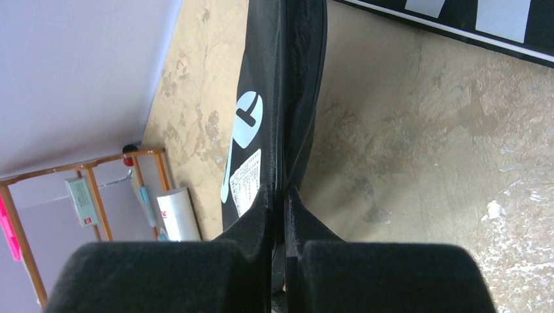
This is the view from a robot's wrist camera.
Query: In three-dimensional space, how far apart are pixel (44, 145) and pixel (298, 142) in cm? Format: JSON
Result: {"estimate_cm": 70.0}
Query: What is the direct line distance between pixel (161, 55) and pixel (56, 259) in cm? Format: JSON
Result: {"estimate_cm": 64.7}
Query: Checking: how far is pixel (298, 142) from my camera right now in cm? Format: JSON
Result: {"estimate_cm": 13.6}
